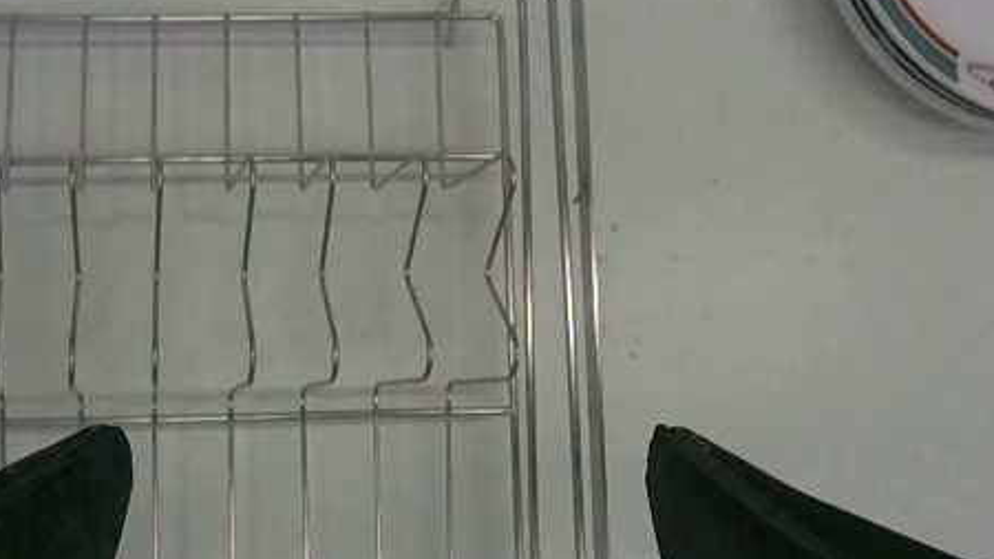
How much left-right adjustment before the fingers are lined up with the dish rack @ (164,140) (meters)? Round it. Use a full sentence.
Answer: The side offset from the fingertips to the dish rack works out to 0.11 metres left.
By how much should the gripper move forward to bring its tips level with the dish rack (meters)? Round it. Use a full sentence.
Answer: The dish rack lies ahead of the gripper tips, along the gripper axis, by 0.23 metres.
